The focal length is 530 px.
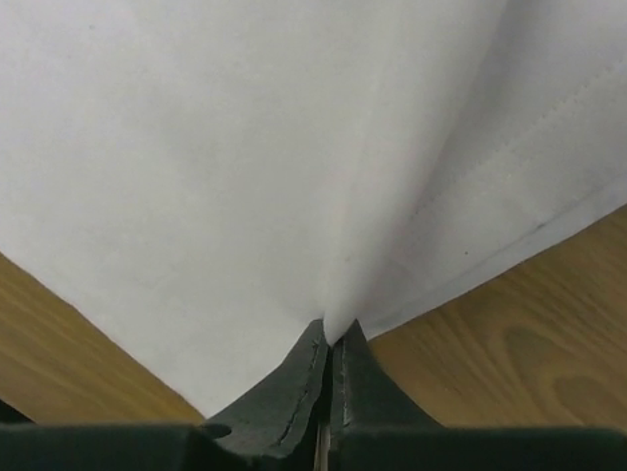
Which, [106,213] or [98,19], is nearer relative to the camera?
[98,19]

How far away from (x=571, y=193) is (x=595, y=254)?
0.019 m

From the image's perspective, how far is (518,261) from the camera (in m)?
0.132

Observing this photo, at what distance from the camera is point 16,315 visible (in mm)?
203

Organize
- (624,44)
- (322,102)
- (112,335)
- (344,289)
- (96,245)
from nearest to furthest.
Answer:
(624,44) → (322,102) → (344,289) → (96,245) → (112,335)

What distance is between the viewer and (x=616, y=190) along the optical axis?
0.115 m

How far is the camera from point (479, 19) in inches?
4.15

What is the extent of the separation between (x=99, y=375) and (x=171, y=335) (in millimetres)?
47

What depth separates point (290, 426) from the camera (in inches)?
2.93

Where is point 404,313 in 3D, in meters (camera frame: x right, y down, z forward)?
(0.026, 0.023, 0.151)

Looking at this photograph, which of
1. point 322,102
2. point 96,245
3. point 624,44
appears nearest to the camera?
point 624,44

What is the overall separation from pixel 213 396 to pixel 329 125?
0.117m

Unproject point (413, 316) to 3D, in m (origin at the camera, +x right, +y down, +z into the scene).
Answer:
(0.029, 0.023, 0.150)

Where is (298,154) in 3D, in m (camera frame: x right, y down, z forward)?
(-0.003, -0.020, 0.133)

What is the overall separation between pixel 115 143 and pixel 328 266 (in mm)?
67

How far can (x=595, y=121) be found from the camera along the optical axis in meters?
0.109

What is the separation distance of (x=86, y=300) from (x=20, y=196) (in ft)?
0.133

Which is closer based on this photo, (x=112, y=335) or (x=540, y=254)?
(x=540, y=254)

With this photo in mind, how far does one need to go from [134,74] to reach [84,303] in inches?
3.51

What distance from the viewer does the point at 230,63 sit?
0.126 meters

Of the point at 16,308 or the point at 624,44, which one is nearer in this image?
the point at 624,44

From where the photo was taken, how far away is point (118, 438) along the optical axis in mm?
34

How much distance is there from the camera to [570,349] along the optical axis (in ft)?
0.464
